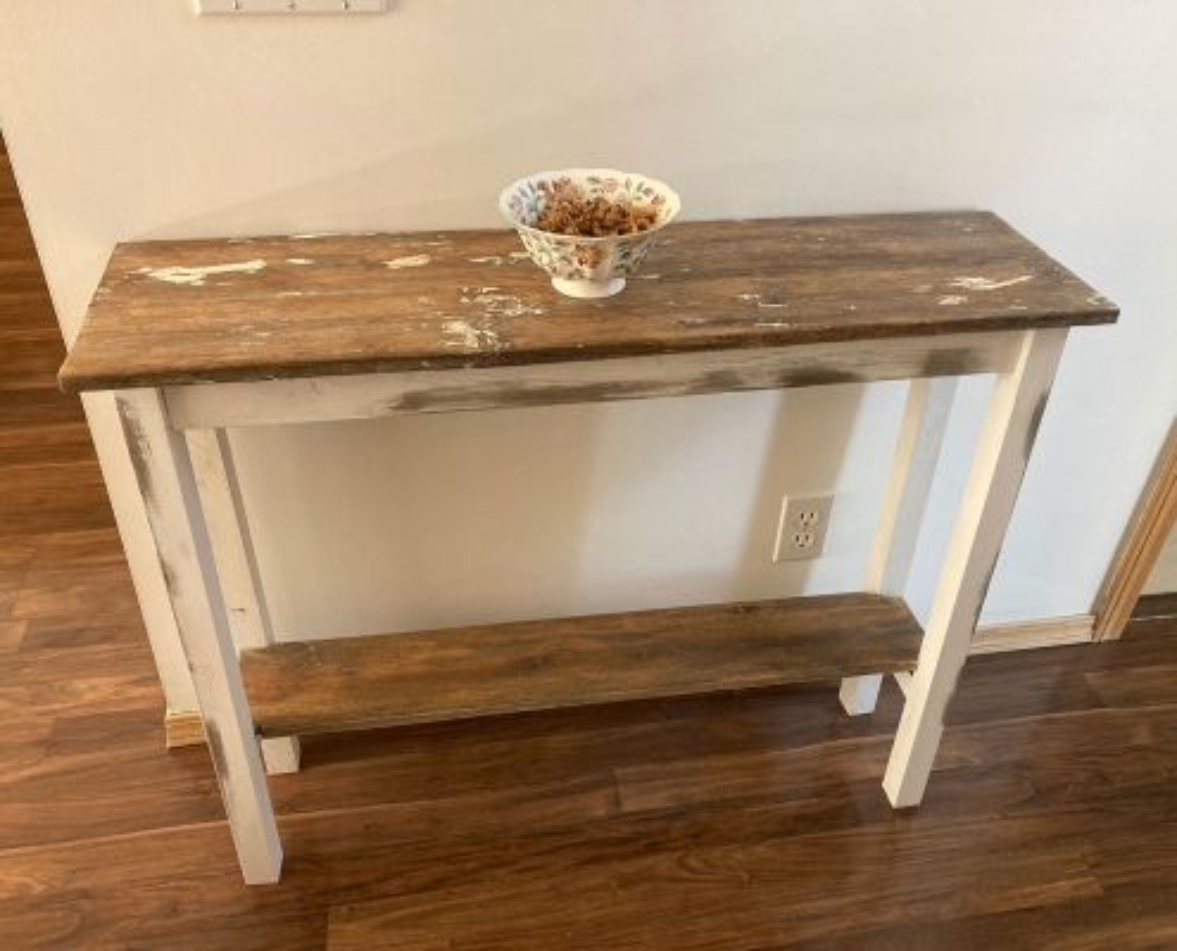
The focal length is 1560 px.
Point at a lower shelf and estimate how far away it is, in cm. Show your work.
Position in the image: (574, 662)
Edges: (246, 690), (921, 633)
Span in pixels = sqrt((921 - 246)^2 + (690 - 633)^2) = 677 px
Actual span: about 85.8 cm
Depth = focal length * actual span / span in pixels = 1560 * 85.8 / 677 = 197.7 cm
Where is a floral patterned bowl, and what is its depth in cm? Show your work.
Position in the image: (588, 253)
Edges: (517, 229), (676, 215)
Span in pixels = sqrt((676 - 517)^2 + (229 - 215)^2) = 160 px
Actual span: about 16.3 cm
Depth = focal length * actual span / span in pixels = 1560 * 16.3 / 160 = 158.9 cm
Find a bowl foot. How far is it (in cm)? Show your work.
Position in the image: (588, 286)
Edges: (552, 286), (624, 286)
Span in pixels = 624 - 552 = 72 px
Actual span: about 7.4 cm
Depth = focal length * actual span / span in pixels = 1560 * 7.4 / 72 = 160.3 cm
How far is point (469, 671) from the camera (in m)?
1.95
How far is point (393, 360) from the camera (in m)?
1.52
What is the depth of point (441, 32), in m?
1.66
